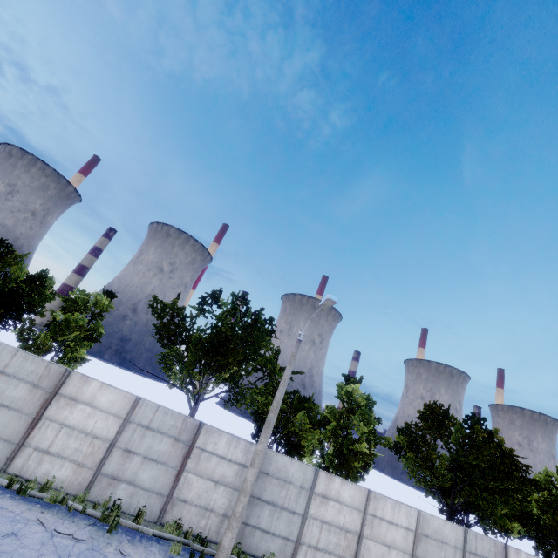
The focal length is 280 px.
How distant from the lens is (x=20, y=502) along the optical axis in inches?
346

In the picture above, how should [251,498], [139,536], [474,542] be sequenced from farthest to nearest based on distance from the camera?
1. [474,542]
2. [251,498]
3. [139,536]

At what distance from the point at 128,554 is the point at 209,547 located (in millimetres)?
3453

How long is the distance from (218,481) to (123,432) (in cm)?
440

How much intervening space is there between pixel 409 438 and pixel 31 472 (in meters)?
20.7

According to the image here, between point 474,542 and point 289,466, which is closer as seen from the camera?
point 289,466

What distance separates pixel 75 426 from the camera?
35.6ft

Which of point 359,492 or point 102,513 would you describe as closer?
point 102,513

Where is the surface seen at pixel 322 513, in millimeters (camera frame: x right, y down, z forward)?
(1930, 10508, 12477)

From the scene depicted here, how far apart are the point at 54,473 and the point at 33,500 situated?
1.15 metres

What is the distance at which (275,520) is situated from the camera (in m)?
11.9

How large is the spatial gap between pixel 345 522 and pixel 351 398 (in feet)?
19.5

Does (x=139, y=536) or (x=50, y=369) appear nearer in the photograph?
(x=139, y=536)

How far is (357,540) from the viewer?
41.3 feet

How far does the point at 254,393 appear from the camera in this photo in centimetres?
1717

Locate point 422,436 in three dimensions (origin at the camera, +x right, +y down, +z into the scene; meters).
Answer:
(9.37, 10.28, 18.22)

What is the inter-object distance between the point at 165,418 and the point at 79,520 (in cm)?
375

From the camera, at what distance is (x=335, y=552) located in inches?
479

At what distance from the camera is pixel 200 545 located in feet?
34.0

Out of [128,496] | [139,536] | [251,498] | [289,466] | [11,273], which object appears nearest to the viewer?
[139,536]

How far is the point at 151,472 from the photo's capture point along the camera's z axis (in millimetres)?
11117

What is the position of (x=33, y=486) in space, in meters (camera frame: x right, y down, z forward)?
(-8.23, 6.98, 9.36)

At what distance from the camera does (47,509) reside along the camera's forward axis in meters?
8.84
